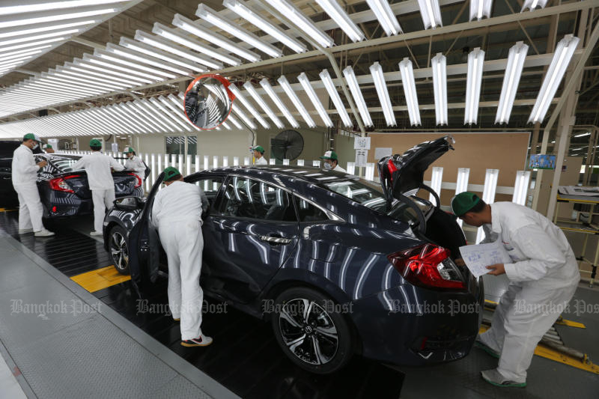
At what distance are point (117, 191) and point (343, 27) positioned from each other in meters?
4.97

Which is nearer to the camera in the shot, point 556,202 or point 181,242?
point 181,242

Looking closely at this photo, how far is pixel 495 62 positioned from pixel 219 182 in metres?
4.12

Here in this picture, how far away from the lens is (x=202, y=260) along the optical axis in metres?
2.67

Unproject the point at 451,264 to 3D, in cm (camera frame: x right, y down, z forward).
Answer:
(94, 40, 182)

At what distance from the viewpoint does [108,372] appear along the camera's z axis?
212 cm

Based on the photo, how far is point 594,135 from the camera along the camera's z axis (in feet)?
38.0

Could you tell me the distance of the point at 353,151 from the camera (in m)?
15.7

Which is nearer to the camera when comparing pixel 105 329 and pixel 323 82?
pixel 105 329

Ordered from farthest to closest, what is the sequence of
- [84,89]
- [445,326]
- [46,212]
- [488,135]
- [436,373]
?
[84,89] → [488,135] → [46,212] → [436,373] → [445,326]

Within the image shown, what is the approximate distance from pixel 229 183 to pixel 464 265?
1960 millimetres

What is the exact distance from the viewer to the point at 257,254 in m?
2.24

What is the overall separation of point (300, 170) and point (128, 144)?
13691 millimetres

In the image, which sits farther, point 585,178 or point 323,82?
point 585,178

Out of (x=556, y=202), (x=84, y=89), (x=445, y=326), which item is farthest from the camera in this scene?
(x=84, y=89)

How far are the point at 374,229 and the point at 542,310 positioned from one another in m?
1.29

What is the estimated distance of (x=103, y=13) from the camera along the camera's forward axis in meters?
3.88

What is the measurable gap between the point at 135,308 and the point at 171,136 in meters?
9.09

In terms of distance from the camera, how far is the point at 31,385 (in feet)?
6.46

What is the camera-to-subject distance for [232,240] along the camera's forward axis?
242cm

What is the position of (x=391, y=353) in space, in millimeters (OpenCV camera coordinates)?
(555, 927, 1767)

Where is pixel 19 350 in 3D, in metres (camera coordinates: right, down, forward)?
(-2.20, 1.19, 2.31)

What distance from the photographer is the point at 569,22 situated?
6.30m
